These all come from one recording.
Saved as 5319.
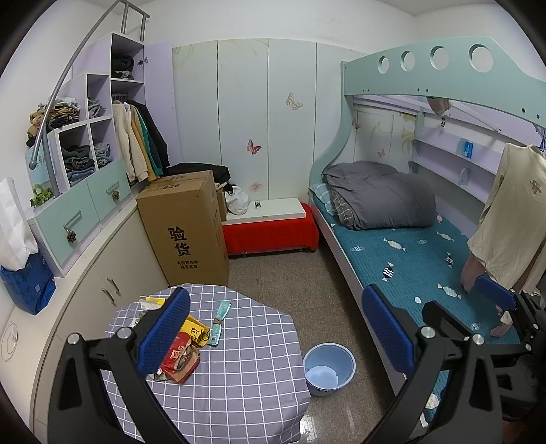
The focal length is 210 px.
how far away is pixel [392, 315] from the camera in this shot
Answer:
7.9 centimetres.
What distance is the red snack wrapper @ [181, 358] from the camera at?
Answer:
37.4 centimetres.
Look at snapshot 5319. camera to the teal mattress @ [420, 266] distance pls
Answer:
103.0 centimetres.
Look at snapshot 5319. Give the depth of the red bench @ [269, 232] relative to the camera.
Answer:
168.6 centimetres.
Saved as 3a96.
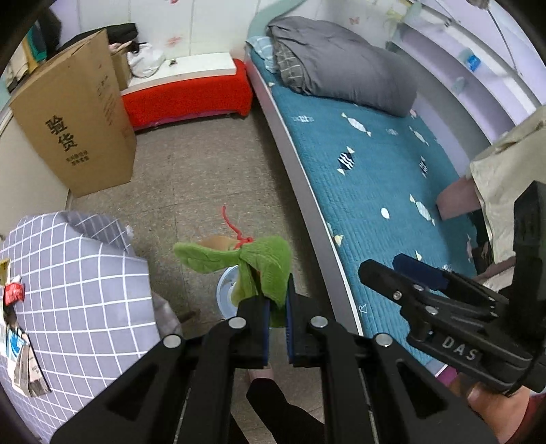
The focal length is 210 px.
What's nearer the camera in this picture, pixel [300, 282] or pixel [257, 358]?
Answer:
Pixel [257, 358].
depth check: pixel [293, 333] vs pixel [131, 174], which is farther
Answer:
Pixel [131, 174].
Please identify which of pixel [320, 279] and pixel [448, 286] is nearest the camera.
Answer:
Pixel [448, 286].
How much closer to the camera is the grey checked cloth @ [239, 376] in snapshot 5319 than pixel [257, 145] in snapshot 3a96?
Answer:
84.0 centimetres.
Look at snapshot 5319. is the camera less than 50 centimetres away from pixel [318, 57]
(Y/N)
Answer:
N.
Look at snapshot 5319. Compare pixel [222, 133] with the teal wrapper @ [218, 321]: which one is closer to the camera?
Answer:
The teal wrapper @ [218, 321].
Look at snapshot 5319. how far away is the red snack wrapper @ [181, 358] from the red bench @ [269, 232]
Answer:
134.9 centimetres.
